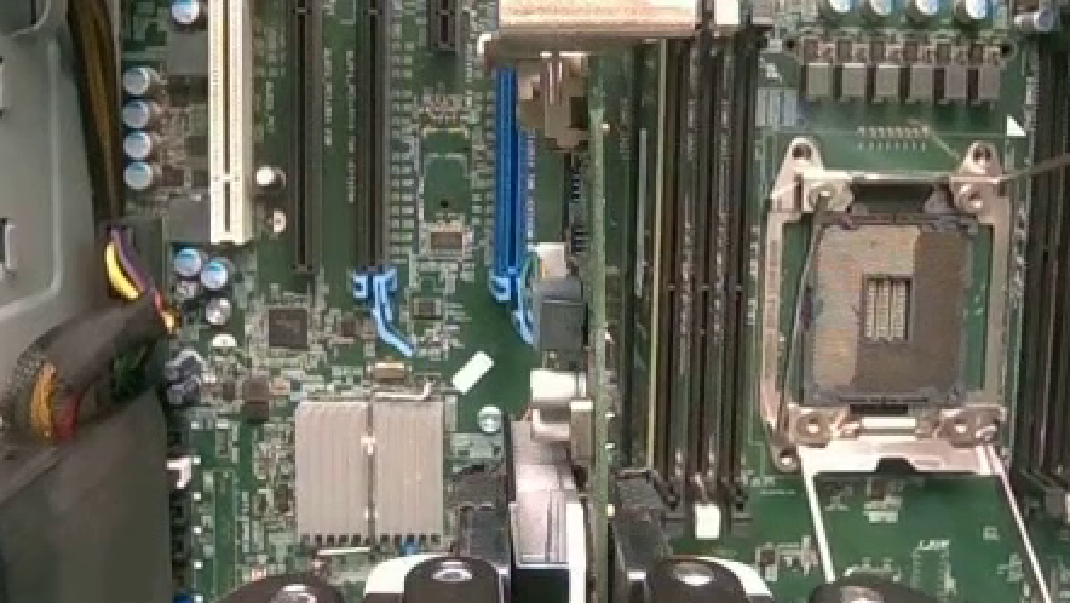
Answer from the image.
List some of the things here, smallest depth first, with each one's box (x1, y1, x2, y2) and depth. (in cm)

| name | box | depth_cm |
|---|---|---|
| blue PCIe slot | [489, 68, 533, 341] | 28.2 |
| black PCIe slot | [717, 36, 758, 509] | 28.3 |
| black RAM slot | [671, 36, 714, 504] | 28.5 |
| black PCIe slot | [651, 41, 690, 492] | 28.6 |
| black PCIe slot | [685, 34, 726, 501] | 28.6 |

